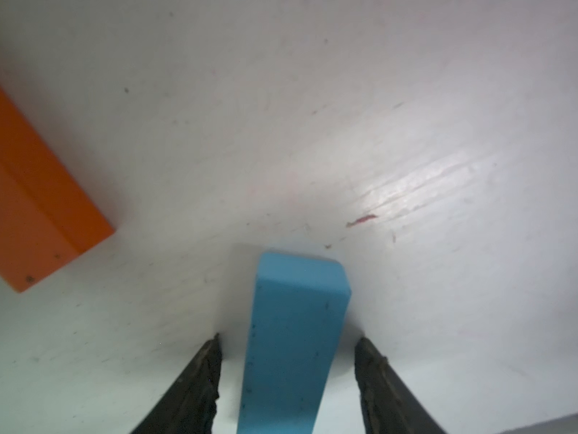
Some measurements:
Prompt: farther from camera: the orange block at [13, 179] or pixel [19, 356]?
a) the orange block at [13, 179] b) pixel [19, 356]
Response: b

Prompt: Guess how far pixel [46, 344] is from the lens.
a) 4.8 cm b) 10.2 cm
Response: b

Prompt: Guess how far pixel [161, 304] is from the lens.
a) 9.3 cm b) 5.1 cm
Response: a

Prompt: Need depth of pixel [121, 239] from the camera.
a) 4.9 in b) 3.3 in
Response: b

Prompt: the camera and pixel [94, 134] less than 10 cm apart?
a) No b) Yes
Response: b

